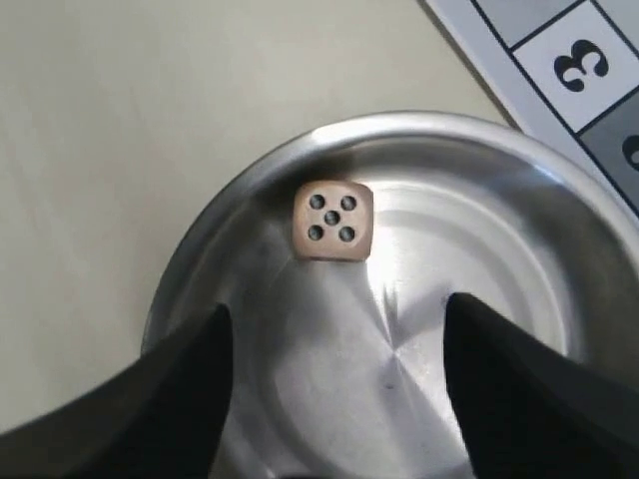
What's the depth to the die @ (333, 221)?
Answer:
183 mm
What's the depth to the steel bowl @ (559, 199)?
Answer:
177 mm
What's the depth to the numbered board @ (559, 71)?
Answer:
216 mm
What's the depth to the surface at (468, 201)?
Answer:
208 mm
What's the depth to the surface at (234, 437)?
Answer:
199 mm
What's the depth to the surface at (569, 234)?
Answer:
188 mm
